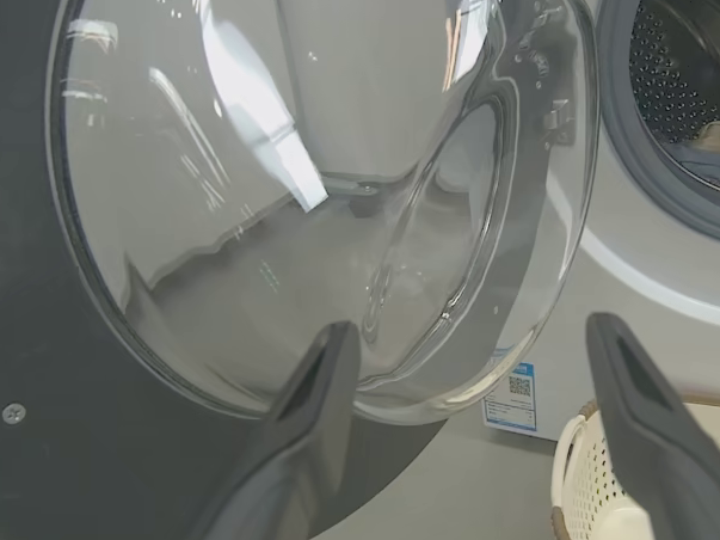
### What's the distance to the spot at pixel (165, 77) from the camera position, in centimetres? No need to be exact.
21 cm.

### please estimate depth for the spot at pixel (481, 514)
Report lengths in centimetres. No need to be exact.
64 cm.

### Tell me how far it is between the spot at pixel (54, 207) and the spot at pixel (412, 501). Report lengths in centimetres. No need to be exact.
57 cm.

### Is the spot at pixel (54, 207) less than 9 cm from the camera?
No.

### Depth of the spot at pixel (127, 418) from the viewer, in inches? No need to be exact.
10 in.

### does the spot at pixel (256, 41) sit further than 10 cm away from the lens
Yes.

